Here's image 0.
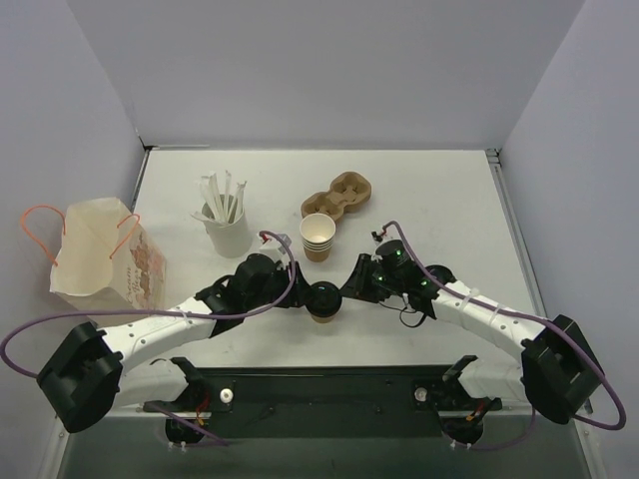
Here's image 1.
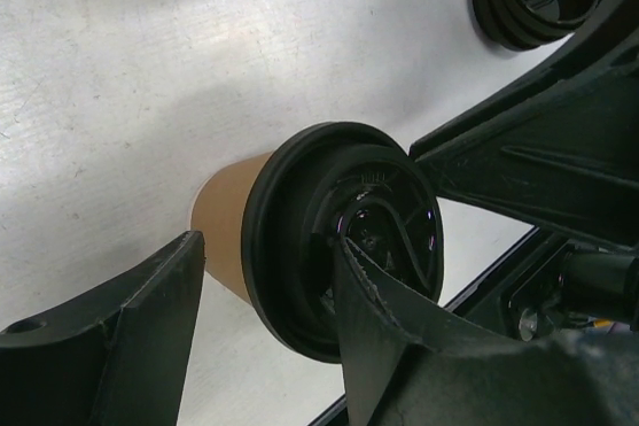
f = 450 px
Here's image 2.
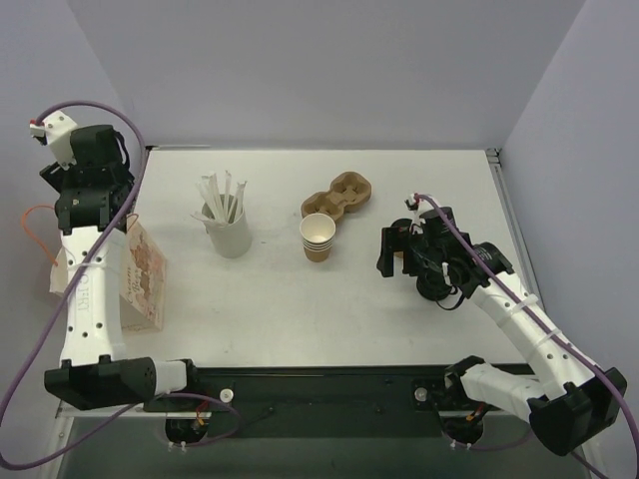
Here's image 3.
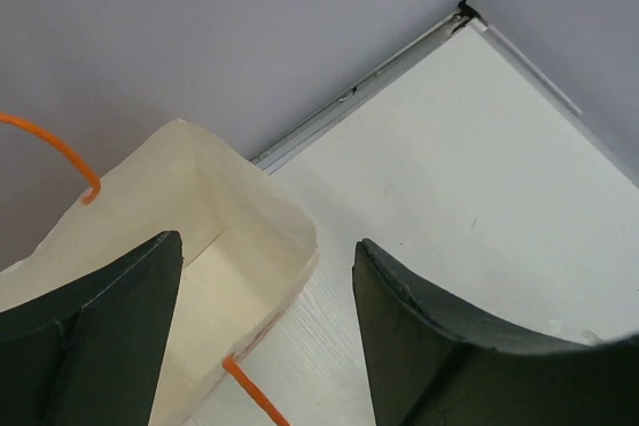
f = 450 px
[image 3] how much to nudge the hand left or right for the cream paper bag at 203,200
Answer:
left by 2.5 inches
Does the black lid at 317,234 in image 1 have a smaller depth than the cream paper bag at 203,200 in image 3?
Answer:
yes
